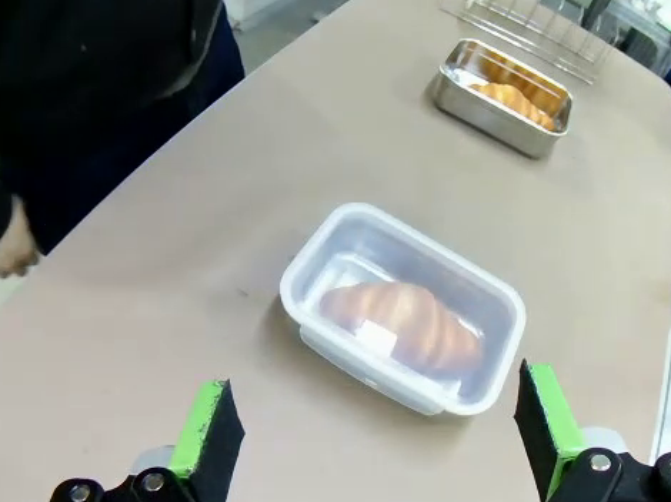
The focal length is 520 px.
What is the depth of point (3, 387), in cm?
33.8
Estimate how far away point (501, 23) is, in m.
0.879
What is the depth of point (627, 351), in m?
0.513
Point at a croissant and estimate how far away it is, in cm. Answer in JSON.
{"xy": [433, 345], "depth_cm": 42.2}
